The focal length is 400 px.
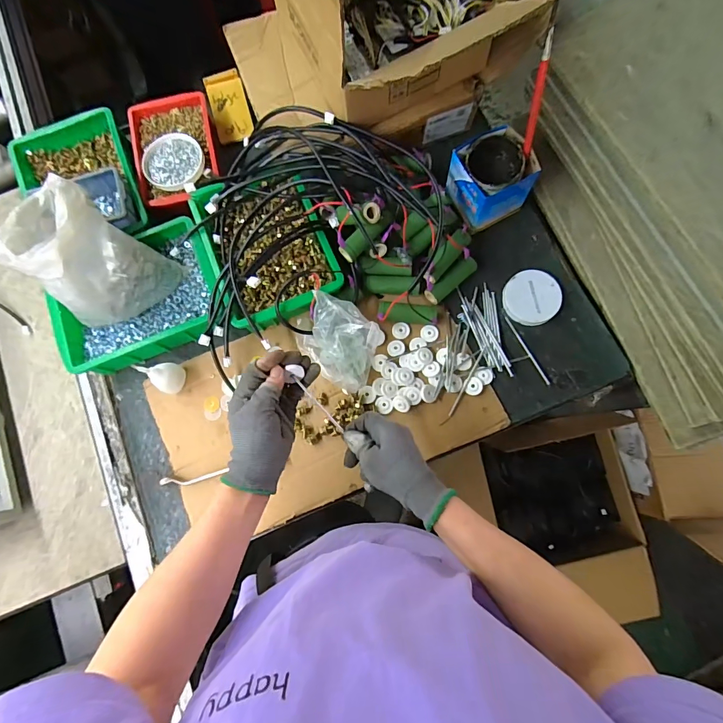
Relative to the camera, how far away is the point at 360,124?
0.59 meters

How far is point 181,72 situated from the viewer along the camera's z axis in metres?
1.33

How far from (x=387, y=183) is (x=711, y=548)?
3.486ft

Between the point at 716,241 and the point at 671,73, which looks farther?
the point at 671,73

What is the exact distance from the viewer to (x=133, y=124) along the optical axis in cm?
67.1

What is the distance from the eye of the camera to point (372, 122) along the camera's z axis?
594 millimetres

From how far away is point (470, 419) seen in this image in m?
0.60

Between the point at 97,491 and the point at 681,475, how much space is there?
1206 millimetres

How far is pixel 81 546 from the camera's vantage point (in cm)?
60.6

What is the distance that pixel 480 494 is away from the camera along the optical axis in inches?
43.05

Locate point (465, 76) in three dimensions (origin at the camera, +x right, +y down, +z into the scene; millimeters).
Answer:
(159, -436, 609)

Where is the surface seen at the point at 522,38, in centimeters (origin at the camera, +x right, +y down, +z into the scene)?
(23.5, -47.1, 57.9)

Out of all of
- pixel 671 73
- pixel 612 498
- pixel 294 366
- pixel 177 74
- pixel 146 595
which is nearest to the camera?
pixel 146 595

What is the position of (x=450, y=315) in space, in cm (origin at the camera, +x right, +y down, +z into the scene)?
(14.0, -7.3, 63.0)

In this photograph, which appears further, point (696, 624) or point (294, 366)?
point (696, 624)

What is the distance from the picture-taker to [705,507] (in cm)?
90.7

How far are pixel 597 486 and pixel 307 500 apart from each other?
2.892 feet

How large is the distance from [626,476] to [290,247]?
1043mm

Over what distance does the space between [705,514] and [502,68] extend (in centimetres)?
102.3

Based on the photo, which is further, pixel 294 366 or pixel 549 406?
pixel 549 406

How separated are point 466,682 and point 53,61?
2048 mm

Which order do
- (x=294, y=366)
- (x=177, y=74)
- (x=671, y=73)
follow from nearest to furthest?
(x=294, y=366), (x=671, y=73), (x=177, y=74)

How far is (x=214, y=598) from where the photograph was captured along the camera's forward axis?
37.4 centimetres
